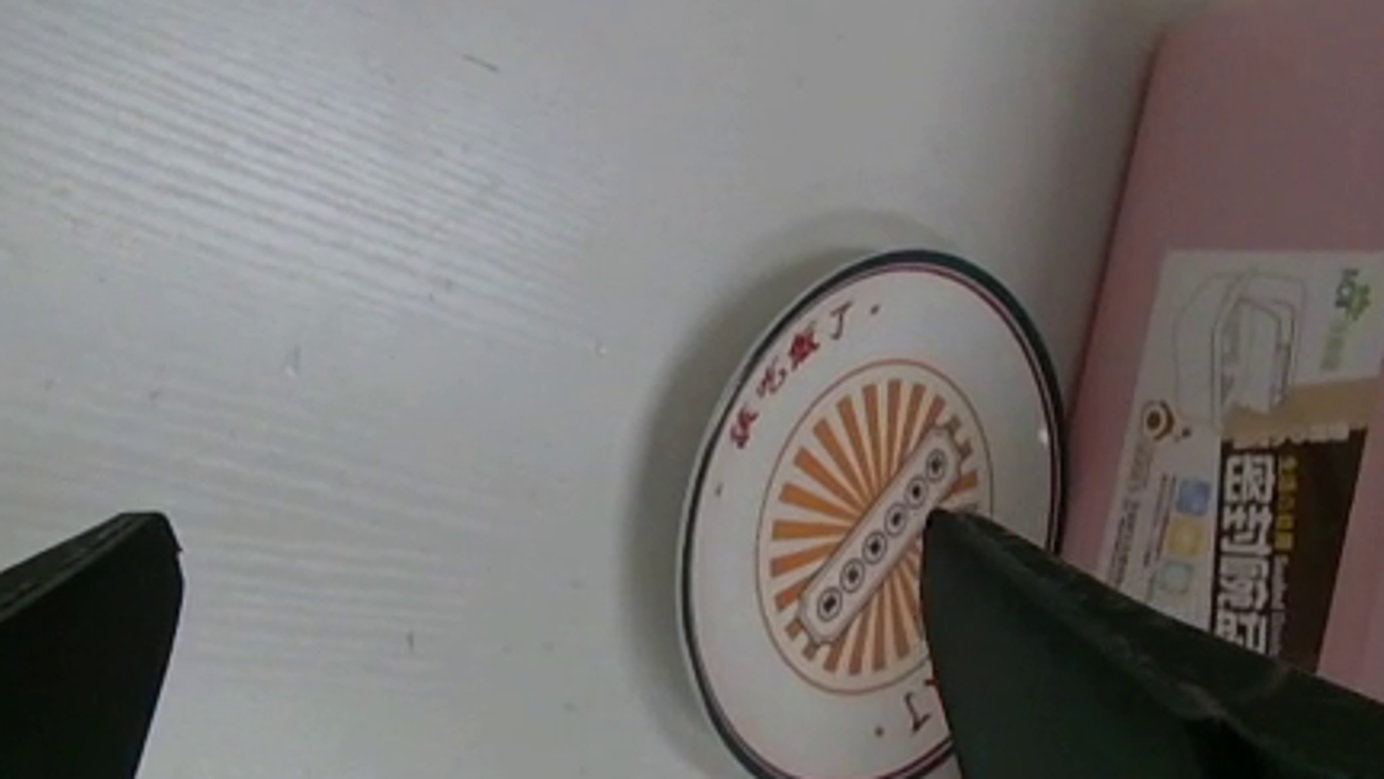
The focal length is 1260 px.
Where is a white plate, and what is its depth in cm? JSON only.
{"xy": [895, 399], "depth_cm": 41.0}
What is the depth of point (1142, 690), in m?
0.091
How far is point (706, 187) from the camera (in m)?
0.358
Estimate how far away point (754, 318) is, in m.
0.376
